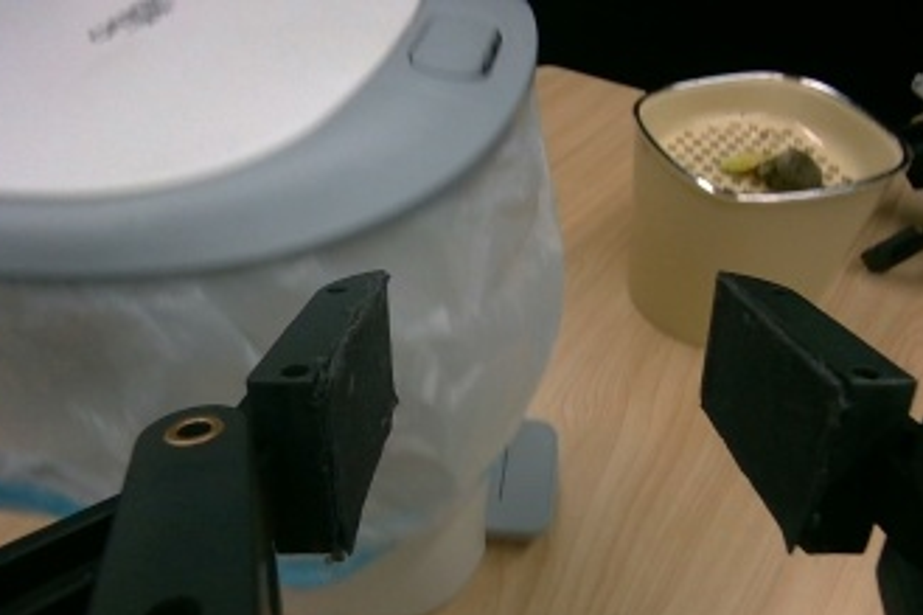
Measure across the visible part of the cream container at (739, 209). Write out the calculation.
True span ≈ 14.0 cm
Edges: (632, 209), (873, 209)
Span in the image = 873 − 632 = 241 px
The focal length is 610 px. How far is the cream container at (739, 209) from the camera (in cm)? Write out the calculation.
Distance = focal length × true span / span in the image = 610 × 14.0 / 241 = 35.4 cm
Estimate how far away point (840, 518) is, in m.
0.081
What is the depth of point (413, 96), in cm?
14.6
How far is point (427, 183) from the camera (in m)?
0.129
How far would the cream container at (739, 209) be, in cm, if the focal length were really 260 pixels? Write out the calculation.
Distance = focal length × true span / span in the image = 260 × 14.0 / 241 = 15.1 cm
